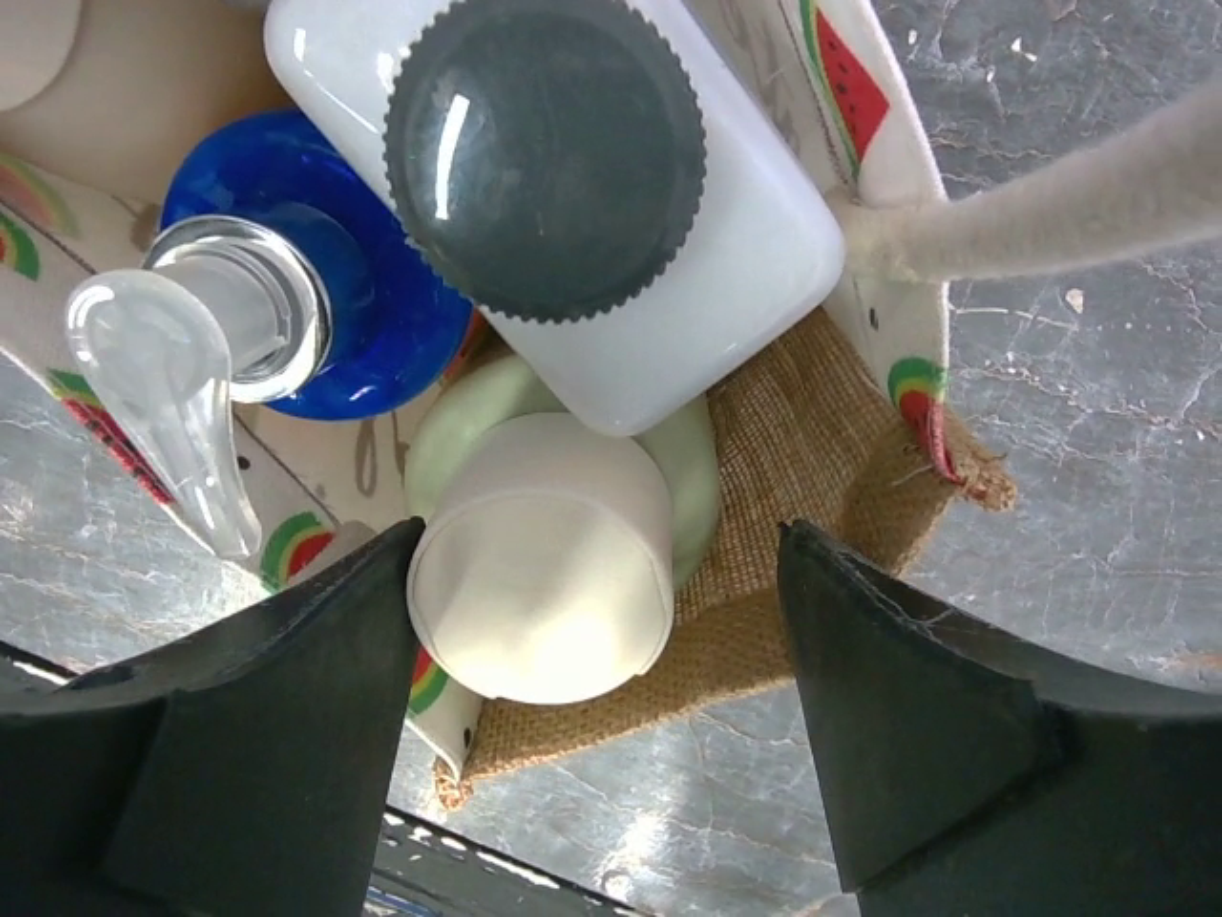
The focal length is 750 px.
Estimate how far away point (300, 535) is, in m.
0.163
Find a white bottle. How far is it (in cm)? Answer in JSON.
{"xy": [707, 249], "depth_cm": 9.6}
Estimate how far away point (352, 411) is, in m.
0.140
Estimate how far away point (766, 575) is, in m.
0.153
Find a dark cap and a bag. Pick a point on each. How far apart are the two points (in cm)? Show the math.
Dark cap: at (545, 132), depth ~ 7.7 cm
Bag: at (837, 430), depth ~ 15.7 cm
Offset across the image ~ 6.1 cm
Depth offset = 15.7 - 7.7 = 8.0 cm
Total distance = sqrt(offset across the image**2 + depth offset**2) = sqrt(6.1**2 + 8.0**2) = 10.1 cm
